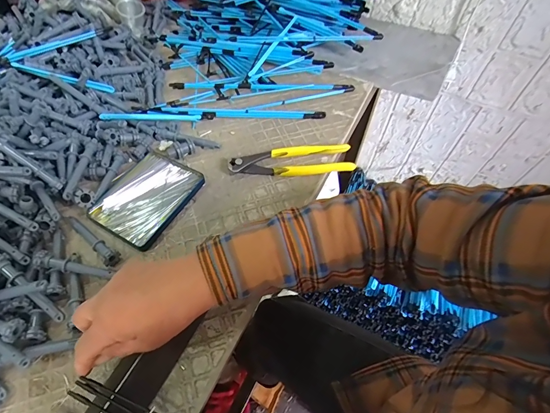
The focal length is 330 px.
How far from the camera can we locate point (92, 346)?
0.25m

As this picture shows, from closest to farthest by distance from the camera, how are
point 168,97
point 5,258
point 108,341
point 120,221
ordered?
point 108,341 < point 5,258 < point 120,221 < point 168,97

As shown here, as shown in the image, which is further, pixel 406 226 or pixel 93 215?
pixel 93 215

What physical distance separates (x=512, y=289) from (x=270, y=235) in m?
0.17

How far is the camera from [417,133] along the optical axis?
0.80 metres

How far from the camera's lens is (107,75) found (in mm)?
511

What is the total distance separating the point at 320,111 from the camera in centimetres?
51.6

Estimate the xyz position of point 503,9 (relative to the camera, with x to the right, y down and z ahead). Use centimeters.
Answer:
(34.5, -30.0, 54.9)

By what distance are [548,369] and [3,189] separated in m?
0.52

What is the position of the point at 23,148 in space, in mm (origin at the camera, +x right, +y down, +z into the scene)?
(-311, -71, 386)

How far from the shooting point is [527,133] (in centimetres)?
67.3

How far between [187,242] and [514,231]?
306mm

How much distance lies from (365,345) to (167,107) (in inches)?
17.89

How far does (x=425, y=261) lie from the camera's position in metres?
0.27

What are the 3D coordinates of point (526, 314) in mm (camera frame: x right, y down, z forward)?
(160, 70, 223)

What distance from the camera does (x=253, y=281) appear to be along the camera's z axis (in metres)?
0.27

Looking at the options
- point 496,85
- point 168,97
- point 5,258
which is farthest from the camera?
point 496,85

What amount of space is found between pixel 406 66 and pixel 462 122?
0.744ft

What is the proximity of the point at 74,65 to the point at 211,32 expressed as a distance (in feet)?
0.81

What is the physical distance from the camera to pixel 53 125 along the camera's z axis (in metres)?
0.44

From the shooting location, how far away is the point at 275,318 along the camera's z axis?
503mm

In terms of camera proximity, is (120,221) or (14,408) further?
(120,221)

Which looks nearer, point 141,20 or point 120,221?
point 120,221
